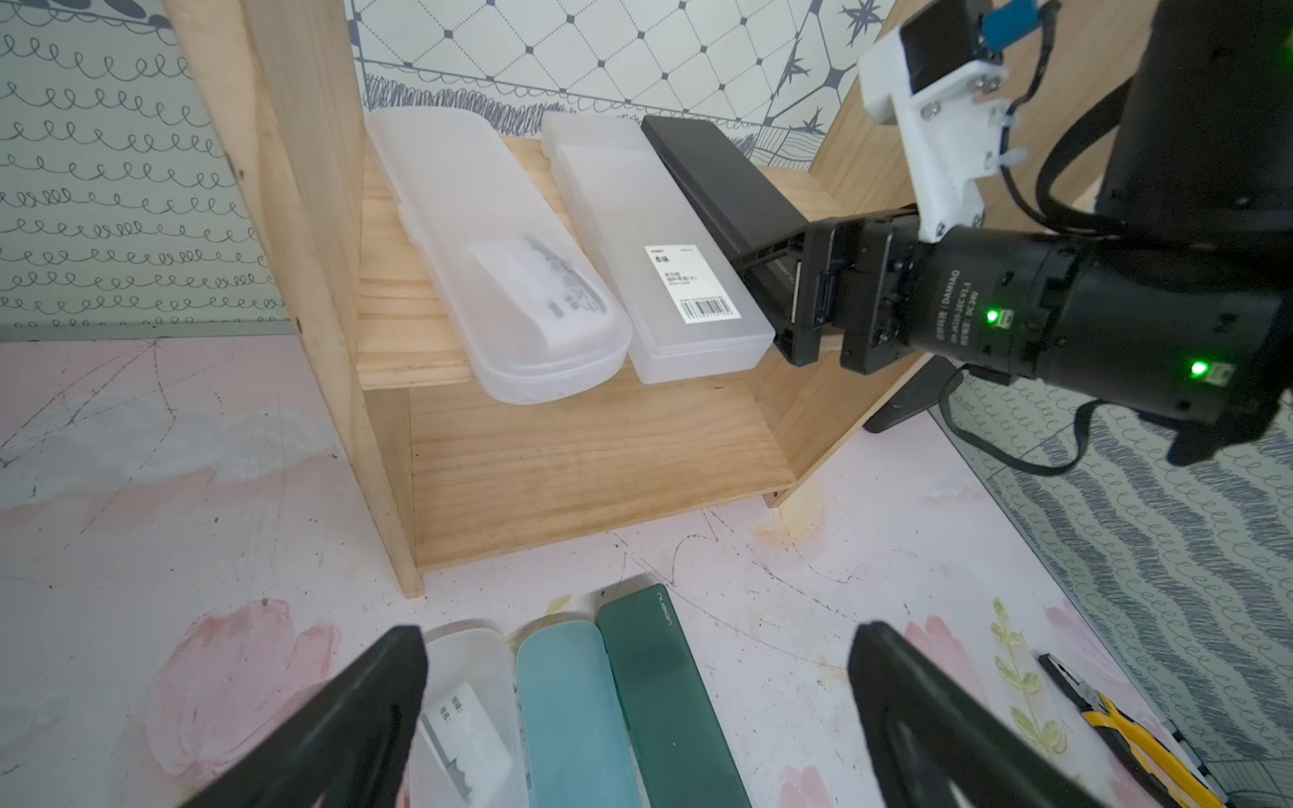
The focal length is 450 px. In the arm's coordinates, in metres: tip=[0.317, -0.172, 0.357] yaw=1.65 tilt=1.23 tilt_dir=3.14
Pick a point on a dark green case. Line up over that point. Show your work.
Dark green case: pixel (675, 733)
Where the gripper would land: (537, 786)
Offset right in the image ≈ 0.103 m
Offset up in the image ≈ 0.031 m
Image right, in the arm's axes = (cos(yaw), sin(yaw)) = (cos(1.65), sin(1.65)) = (-0.079, 0.997)
Image up, in the arm's axes = (-sin(yaw), cos(yaw)) = (-0.997, -0.079)
Move = offset right × image right + offset up × image up = 0.103 × (-0.079, 0.997) + 0.031 × (-0.997, -0.079) = (-0.039, 0.100) m
New position = tip + move = (0.317, -0.172) + (-0.039, 0.100) = (0.278, -0.072) m
Distance to move = √((-0.039)² + 0.100²) = 0.107 m
Lined up before moving (within 0.02 m)? 0.107 ≥ 0.02, so no
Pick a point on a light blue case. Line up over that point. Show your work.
Light blue case: pixel (576, 736)
Where the gripper would land: (537, 786)
Offset right in the image ≈ 0.025 m
Offset up in the image ≈ 0.028 m
Image right, in the arm's axes = (cos(yaw), sin(yaw)) = (cos(1.65), sin(1.65)) = (-0.079, 0.997)
Image up, in the arm's axes = (-sin(yaw), cos(yaw)) = (-0.997, -0.079)
Move = offset right × image right + offset up × image up = 0.025 × (-0.079, 0.997) + 0.028 × (-0.997, -0.079) = (-0.030, 0.023) m
New position = tip + move = (0.317, -0.172) + (-0.030, 0.023) = (0.287, -0.149) m
Distance to move = √((-0.030)² + 0.023²) = 0.038 m
Lined up before moving (within 0.02 m)? 0.038 ≥ 0.02, so no
